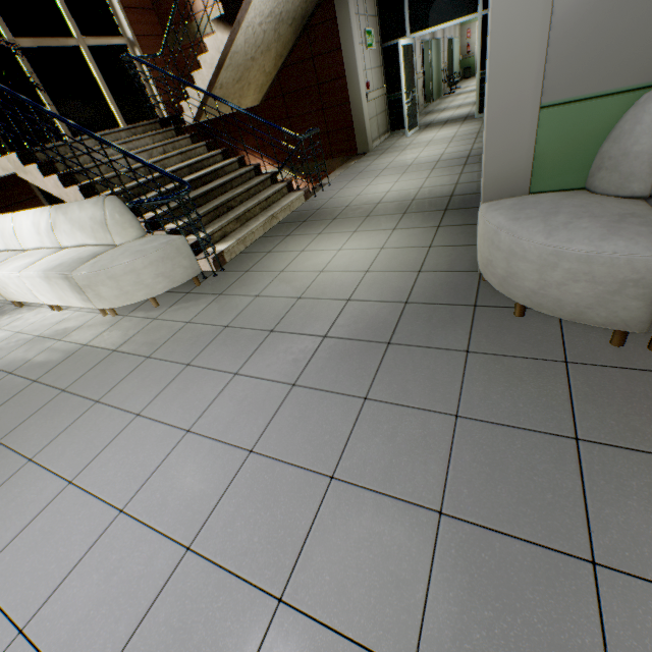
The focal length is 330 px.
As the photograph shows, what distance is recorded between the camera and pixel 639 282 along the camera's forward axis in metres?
1.52

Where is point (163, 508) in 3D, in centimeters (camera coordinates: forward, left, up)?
(165, 82, -92)

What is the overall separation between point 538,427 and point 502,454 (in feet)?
0.78

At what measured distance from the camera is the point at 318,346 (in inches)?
94.6

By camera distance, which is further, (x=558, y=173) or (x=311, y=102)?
(x=311, y=102)

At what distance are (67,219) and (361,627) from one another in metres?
4.91

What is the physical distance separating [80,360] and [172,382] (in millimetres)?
1295

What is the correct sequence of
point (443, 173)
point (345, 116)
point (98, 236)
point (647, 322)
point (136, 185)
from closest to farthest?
point (647, 322), point (98, 236), point (136, 185), point (443, 173), point (345, 116)

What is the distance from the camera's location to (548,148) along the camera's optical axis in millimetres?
2045

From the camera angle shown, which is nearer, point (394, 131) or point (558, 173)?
point (558, 173)

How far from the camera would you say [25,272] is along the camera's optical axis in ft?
12.5

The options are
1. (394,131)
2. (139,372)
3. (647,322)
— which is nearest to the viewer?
(647,322)

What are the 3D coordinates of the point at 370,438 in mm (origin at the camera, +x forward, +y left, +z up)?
(1694, -230, -585)

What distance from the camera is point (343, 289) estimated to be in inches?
117

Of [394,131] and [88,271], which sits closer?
[88,271]

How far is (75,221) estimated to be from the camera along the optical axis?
3.89 meters

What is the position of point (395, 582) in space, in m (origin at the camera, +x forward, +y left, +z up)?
(1.20, -0.26, -0.94)

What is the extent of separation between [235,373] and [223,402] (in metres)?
0.27

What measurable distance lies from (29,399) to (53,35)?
811cm

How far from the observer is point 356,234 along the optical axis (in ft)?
13.0

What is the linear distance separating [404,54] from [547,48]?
25.5 ft

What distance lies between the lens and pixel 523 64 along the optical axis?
1.84m

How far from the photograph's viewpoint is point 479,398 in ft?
5.69
